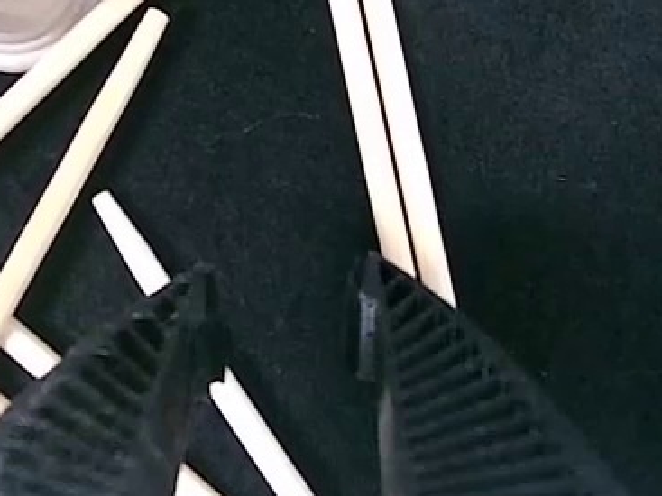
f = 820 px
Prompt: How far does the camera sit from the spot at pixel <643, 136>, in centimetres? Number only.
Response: 17.0

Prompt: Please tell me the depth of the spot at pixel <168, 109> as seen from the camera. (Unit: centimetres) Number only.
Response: 16.4

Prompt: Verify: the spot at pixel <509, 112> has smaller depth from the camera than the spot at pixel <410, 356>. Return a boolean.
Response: false

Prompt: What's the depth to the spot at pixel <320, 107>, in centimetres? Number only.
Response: 16.6

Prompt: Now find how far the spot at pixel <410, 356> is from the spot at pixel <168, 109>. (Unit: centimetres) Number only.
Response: 7.7

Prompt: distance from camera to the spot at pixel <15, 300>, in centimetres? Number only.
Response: 15.7

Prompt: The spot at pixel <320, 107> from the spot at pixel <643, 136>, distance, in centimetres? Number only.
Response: 6.6

